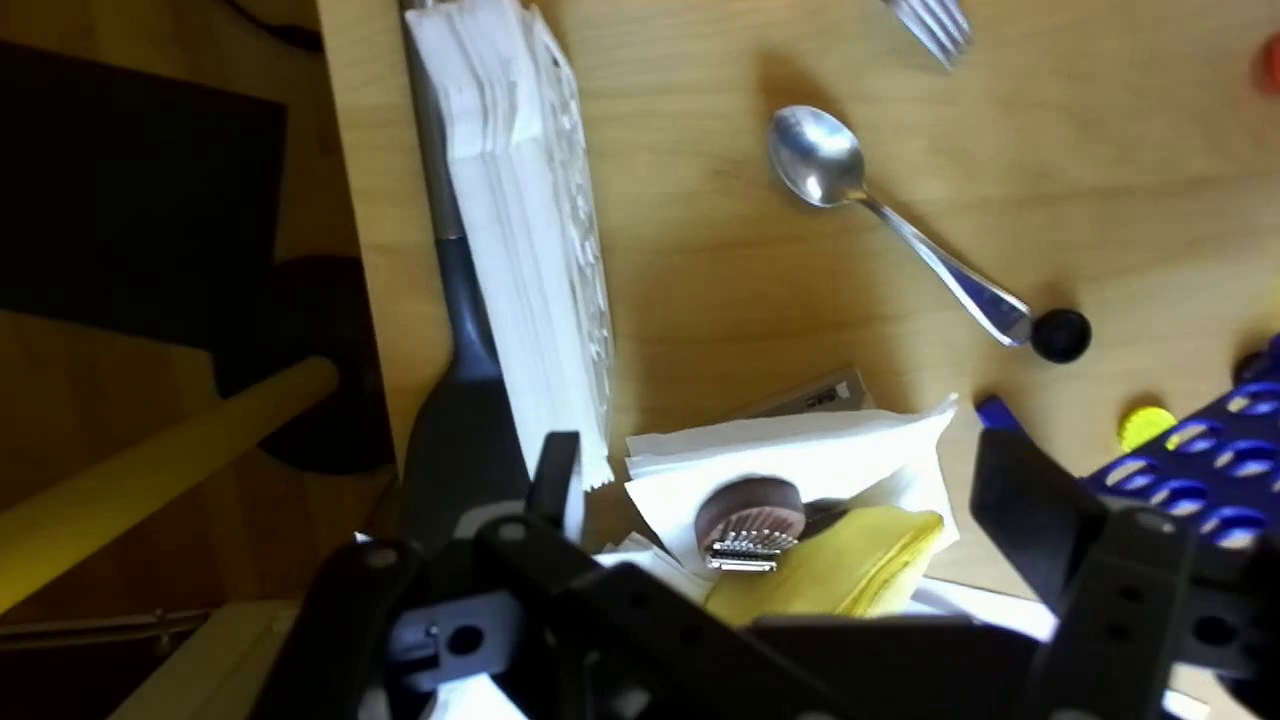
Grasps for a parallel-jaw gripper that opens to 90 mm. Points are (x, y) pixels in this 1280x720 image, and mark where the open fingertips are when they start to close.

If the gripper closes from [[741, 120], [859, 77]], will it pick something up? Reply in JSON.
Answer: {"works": false, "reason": "slips"}

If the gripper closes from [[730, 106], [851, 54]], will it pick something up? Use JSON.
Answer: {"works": false, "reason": "slips"}

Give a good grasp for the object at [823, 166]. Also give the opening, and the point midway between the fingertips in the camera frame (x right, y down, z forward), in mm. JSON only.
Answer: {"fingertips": [[756, 183], [875, 137]], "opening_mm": 66, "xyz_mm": [89, -107, 384]}

